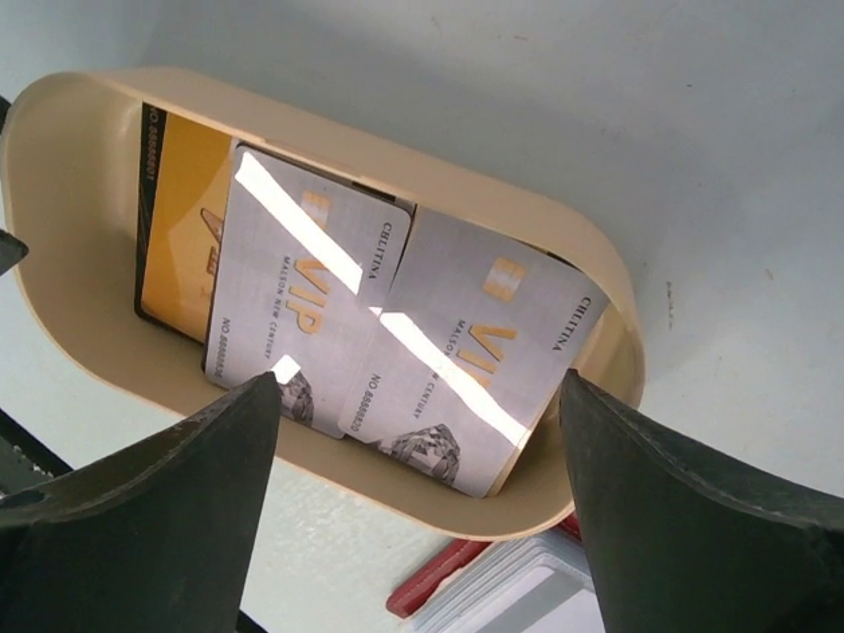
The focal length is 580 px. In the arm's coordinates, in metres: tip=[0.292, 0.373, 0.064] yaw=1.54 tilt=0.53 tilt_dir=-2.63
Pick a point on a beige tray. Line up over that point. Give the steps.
Beige tray: at (69, 144)
Spot straight below the gripper: (440, 348)
Offset right in the image ≈ -0.117 m
Offset up in the image ≈ 0.053 m
Image right, in the arm's axes = (cos(yaw), sin(yaw)) = (cos(1.54), sin(1.54)) = (0.031, 1.000)
Image up, in the arm's axes = (-sin(yaw), cos(yaw)) = (-1.000, 0.031)
Move = offset right × image right + offset up × image up = -0.117 × (0.031, 1.000) + 0.053 × (-1.000, 0.031) = (-0.057, -0.115) m
Target = tip + move = (0.292, 0.373) + (-0.057, -0.115) = (0.235, 0.258) m
Length of the move = √((-0.057)² + (-0.115)²) = 0.128 m
Already lined up (within 0.02 m)? 0.128 ≥ 0.02, so no
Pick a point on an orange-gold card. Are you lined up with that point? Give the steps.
Orange-gold card: at (187, 161)
Spot straight below the gripper: (440, 348)
Offset right in the image ≈ -0.082 m
Offset up in the image ≈ 0.049 m
Image right, in the arm's axes = (cos(yaw), sin(yaw)) = (cos(1.54), sin(1.54)) = (0.031, 1.000)
Image up, in the arm's axes = (-sin(yaw), cos(yaw)) = (-1.000, 0.031)
Move = offset right × image right + offset up × image up = -0.082 × (0.031, 1.000) + 0.049 × (-1.000, 0.031) = (-0.052, -0.080) m
Target = tip + move = (0.292, 0.373) + (-0.052, -0.080) = (0.240, 0.293) m
Length of the move = √((-0.052)² + (-0.080)²) = 0.095 m
Lined up (within 0.02 m)? 0.095 ≥ 0.02, so no
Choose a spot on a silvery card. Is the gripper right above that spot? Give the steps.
Silvery card: at (313, 235)
Spot straight below the gripper: (440, 348)
Offset right in the image ≈ -0.038 m
Offset up in the image ≈ 0.031 m
Image right, in the arm's axes = (cos(yaw), sin(yaw)) = (cos(1.54), sin(1.54)) = (0.031, 1.000)
Image up, in the arm's axes = (-sin(yaw), cos(yaw)) = (-1.000, 0.031)
Move = offset right × image right + offset up × image up = -0.038 × (0.031, 1.000) + 0.031 × (-1.000, 0.031) = (-0.032, -0.037) m
Target = tip + move = (0.292, 0.373) + (-0.032, -0.037) = (0.260, 0.336) m
Length of the move = √((-0.032)² + (-0.037)²) = 0.049 m
Lined up (within 0.02 m)? 0.049 ≥ 0.02, so no
